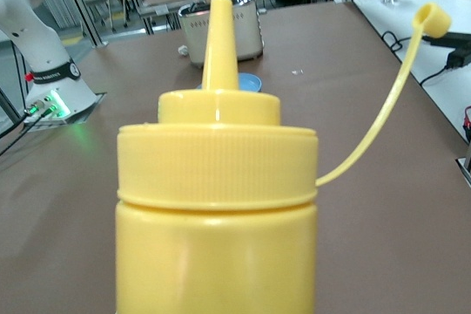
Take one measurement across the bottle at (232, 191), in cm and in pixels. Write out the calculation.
Physical size ≈ 5.0 cm
Opposite edges: (119, 190), (315, 193)
Size in the image = √((315 − 119)² + (193 − 190)²) = 196 px
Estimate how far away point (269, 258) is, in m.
0.077
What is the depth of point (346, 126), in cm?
75.0
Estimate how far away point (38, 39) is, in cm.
90.5
